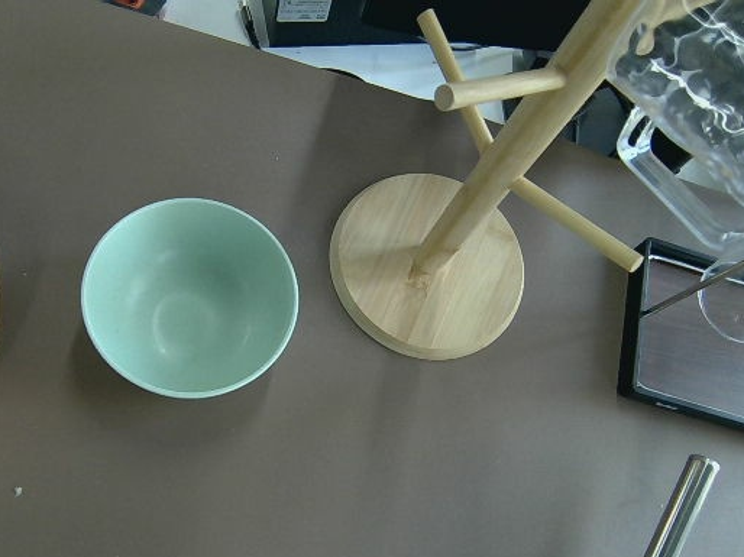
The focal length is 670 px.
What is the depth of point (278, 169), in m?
0.52
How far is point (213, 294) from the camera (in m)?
0.47
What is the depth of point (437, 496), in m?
0.46
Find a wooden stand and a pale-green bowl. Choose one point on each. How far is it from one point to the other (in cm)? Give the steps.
Wooden stand: pixel (426, 252), depth ≈ 47.4 cm
Pale-green bowl: pixel (191, 290), depth ≈ 46.7 cm
Gap in the image plane ≈ 16.7 cm
Depth gap = 47.4 - 46.7 = 0.7 cm
Distance = √(gap in the image plane² + depth gap²) = √(16.7² + 0.7²) = 16.7 cm
